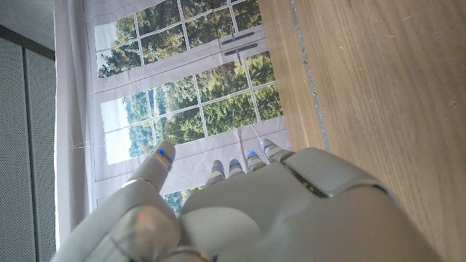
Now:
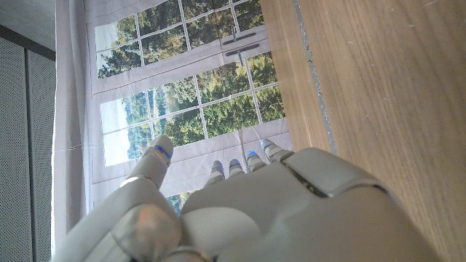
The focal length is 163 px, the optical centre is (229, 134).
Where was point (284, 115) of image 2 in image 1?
[281, 113]
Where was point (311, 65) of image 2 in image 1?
[306, 67]
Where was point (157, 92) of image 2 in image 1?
[157, 92]
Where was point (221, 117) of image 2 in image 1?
[221, 116]
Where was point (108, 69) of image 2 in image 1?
[108, 69]
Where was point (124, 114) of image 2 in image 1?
[125, 113]
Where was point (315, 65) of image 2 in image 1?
[310, 67]
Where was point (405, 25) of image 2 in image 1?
[387, 35]
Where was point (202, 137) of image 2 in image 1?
[202, 136]
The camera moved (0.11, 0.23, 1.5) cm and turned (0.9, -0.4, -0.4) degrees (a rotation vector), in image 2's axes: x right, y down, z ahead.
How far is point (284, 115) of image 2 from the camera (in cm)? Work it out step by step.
Match in image 1: (281, 113)
Lens distortion: small
Without the rotation = (281, 113) rotated by (-0.9, 0.4, 0.4) degrees = (282, 116)
Shift in x = 282 - 284 = -2 px, too small to triangulate
Depth by eye ≈ 55.6 cm
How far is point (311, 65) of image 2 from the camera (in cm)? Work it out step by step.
Match in image 1: (306, 67)
Lens distortion: small, but non-square pixels can throw off triangulation
Depth by eye ≈ 30.2 cm
